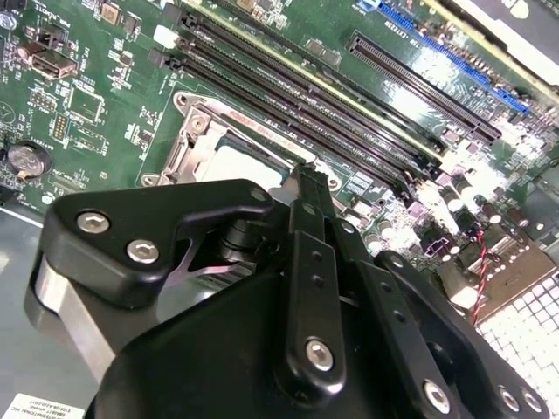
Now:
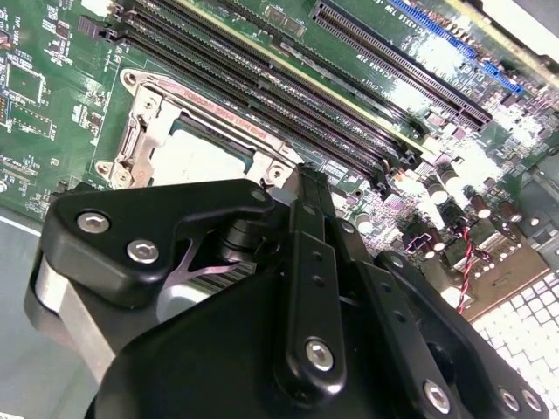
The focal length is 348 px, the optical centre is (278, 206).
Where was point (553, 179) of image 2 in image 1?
[555, 187]
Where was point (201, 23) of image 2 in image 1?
[251, 53]
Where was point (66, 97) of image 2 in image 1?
[121, 117]
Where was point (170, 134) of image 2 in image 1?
[216, 150]
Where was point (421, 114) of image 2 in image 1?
[438, 131]
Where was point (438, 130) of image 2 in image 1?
[453, 145]
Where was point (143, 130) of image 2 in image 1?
[190, 146]
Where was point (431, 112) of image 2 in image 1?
[447, 129]
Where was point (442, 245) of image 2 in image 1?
[457, 249]
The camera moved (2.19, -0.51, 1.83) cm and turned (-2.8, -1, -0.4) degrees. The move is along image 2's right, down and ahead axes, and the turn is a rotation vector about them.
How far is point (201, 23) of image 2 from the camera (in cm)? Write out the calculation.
Match in image 1: (251, 53)
Lens distortion: small
With the camera's turn undone = (251, 53) rotated by (2.8, 1, 0.4) degrees = (258, 32)
Shift in x = 258 − 201 = 57 px
Pixels from centre = 258 − 278 = -20 px
Depth = (focal length × move right − pixels from centre × move ahead) ÷ shift = (348 × 2.19 − (-20) × 1.83) ÷ 57 = (762.12 − (-36.6)) ÷ 57 = 798.72 ÷ 57 = 14.0 cm
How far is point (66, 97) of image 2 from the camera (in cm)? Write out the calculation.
Match in image 1: (121, 117)
Lens distortion: small
With the camera's turn undone = (121, 117) rotated by (2.8, 1, 0.4) degrees = (127, 98)
Shift in x = 127 − 66 = 61 px
Pixels from centre = 127 − 278 = -151 px
Depth = (focal length × move right − pixels from centre × move ahead) ÷ shift = (348 × 2.19 − (-151) × 1.83) ÷ 61 = (762.12 − (-276.33)) ÷ 61 = 1038.45 ÷ 61 = 17.0 cm
